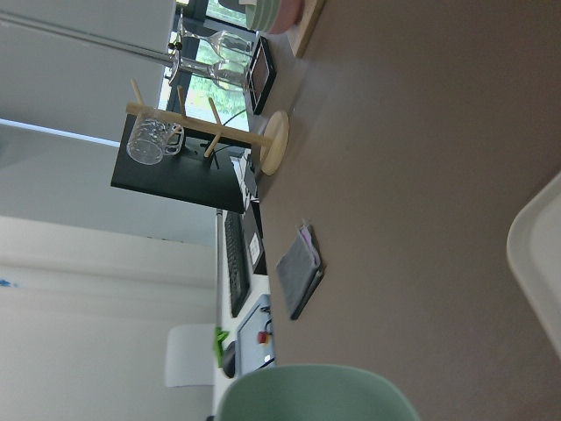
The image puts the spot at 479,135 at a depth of 400 millimetres.
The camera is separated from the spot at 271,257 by 859 millimetres.
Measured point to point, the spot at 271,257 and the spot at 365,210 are 341 millimetres apart.
